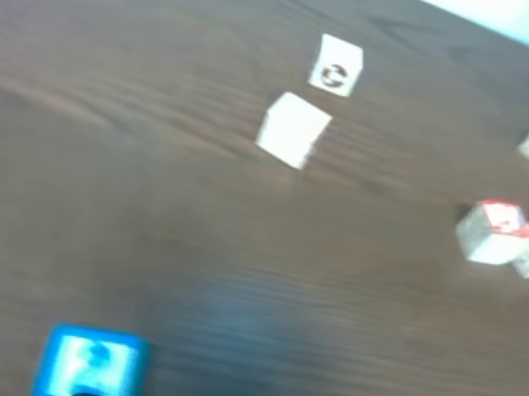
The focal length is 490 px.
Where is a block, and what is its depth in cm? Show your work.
Position in the image: (295, 122)
Opposite edges: (275, 157), (306, 102)
Size in the image = sqrt((306 - 275)^2 + (157 - 102)^2) = 63 px
Actual size: about 4.0 cm
Distance = focal length * actual size / size in the image = 490 * 4.0 / 63 = 31.1 cm
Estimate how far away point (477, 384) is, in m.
0.271
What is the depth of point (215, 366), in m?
0.221
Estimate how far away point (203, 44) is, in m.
0.359
